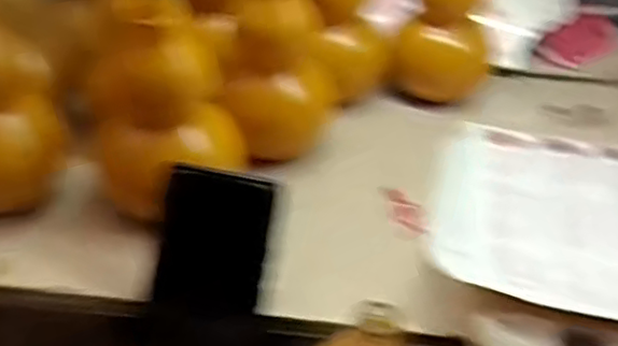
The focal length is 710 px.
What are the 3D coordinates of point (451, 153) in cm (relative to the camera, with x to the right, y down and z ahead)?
(11.9, -1.7, 59.0)

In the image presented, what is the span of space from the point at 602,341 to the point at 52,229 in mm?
371

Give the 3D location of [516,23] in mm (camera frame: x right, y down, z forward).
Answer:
(220, -159, 748)

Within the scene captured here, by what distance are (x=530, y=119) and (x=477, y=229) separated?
23.8 centimetres

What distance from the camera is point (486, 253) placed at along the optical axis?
50.7 cm

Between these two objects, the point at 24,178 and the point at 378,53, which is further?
the point at 378,53

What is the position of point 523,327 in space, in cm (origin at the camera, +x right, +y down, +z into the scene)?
(12.8, 9.2, 42.1)

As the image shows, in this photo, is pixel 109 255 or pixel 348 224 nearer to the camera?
pixel 109 255

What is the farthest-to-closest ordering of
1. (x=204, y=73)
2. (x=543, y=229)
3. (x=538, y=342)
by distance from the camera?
(x=543, y=229) → (x=204, y=73) → (x=538, y=342)

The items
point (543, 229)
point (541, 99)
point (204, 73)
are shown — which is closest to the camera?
point (204, 73)

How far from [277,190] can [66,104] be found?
24.5 centimetres

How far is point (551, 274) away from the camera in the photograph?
502mm

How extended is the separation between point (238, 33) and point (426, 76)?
0.650 feet

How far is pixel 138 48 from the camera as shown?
0.467 m

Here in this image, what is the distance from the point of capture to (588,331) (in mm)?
412

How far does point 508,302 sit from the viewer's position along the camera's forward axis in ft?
1.389

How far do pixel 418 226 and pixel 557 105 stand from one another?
0.266 meters

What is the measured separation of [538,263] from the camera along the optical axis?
510mm

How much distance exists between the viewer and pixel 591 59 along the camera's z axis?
78.8 centimetres

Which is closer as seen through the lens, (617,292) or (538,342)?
(538,342)

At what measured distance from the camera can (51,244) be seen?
19.61 inches

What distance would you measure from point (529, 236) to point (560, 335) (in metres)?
0.124

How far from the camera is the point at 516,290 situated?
488 mm
